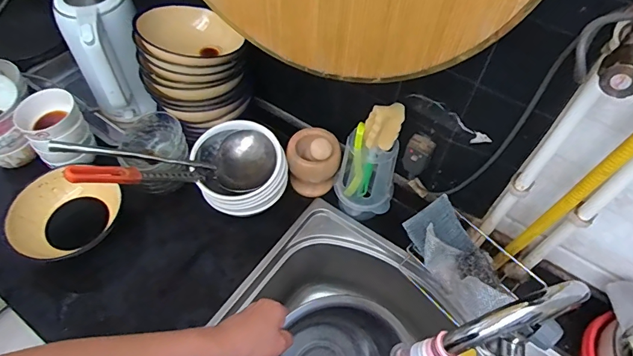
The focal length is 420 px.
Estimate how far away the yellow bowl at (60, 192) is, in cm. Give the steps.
Edges: (6, 212), (118, 212)
Physical size ≈ 20.7 cm
Size in the image = 118 - 6 = 112 px
Distance = focal length × physical size / size in the image = 420 × 20.7 / 112 = 77.6 cm
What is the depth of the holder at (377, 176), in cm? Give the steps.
Edges: (354, 128), (362, 220)
Physical size ≈ 16.8 cm
Size in the image = √((362 - 354)² + (220 - 128)²) = 92 px
Distance = focal length × physical size / size in the image = 420 × 16.8 / 92 = 76.7 cm
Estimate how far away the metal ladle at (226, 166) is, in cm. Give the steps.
Edges: (50, 151), (268, 138)
Physical size ≈ 37.9 cm
Size in the image = √((268 - 50)² + (151 - 138)²) = 218 px
Distance = focal length × physical size / size in the image = 420 × 37.9 / 218 = 73.0 cm
